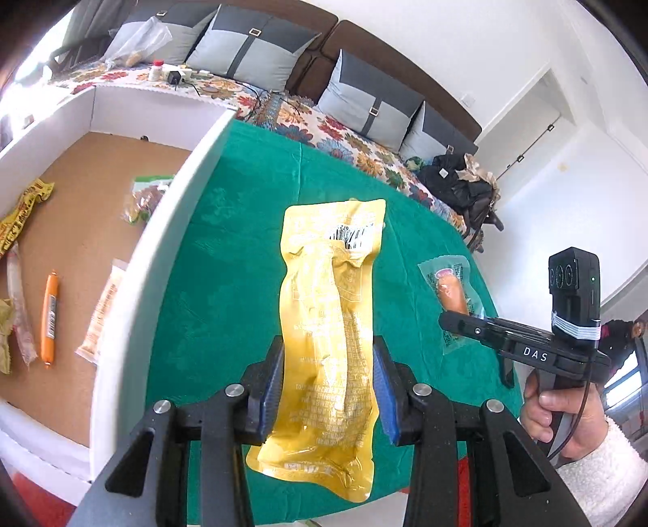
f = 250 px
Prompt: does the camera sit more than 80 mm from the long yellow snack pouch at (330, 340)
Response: yes

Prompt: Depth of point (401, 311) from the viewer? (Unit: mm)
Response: 405 mm

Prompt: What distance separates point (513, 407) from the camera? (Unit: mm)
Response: 456 mm

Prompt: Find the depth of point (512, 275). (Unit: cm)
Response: 200.6 cm

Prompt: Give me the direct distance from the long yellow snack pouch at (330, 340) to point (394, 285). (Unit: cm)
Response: 34.7 cm

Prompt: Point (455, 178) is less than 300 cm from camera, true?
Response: yes

